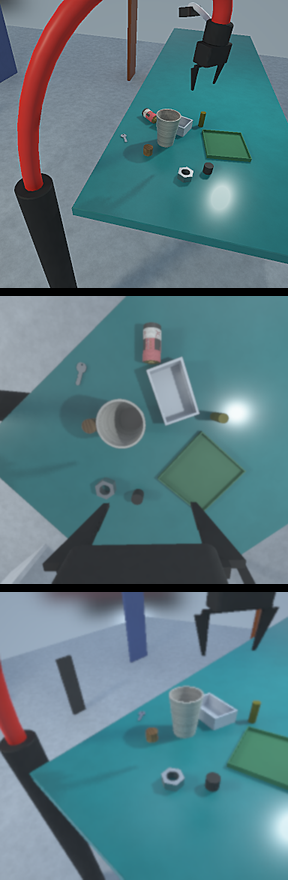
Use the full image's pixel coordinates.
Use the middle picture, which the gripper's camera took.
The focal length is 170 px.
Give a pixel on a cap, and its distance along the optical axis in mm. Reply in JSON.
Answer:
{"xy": [137, 496], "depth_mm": 374}

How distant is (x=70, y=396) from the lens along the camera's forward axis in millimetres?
369

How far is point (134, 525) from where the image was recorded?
1.372 ft

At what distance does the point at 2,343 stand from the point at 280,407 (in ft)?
5.576

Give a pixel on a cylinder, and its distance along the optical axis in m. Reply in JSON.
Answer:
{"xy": [219, 417], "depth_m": 0.292}

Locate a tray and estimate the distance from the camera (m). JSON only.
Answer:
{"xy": [173, 390], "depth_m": 0.342}

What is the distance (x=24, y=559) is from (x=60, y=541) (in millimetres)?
395

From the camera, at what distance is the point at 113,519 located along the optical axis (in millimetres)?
420

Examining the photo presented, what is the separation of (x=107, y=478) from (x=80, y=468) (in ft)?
0.218

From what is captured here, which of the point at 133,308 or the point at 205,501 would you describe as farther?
the point at 205,501

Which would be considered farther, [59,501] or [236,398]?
[59,501]

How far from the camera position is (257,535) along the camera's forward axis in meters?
0.393

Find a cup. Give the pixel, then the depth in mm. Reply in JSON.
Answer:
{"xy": [120, 423], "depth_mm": 358}

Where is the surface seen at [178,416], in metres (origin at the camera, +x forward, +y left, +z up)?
(0.351, -0.073, 0.050)

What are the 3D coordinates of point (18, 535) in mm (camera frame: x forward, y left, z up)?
(1625, 1092, -843)

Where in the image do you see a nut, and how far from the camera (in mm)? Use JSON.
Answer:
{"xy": [102, 491], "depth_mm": 397}

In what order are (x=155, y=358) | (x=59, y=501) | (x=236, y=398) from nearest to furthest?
(x=155, y=358), (x=236, y=398), (x=59, y=501)

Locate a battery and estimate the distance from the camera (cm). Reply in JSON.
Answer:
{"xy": [152, 343], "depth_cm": 30.1}

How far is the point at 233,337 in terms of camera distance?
312 mm

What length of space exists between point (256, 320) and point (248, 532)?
1.530 ft

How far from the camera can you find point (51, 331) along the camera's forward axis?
124.0cm

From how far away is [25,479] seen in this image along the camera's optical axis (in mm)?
420

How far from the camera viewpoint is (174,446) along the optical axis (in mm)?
368
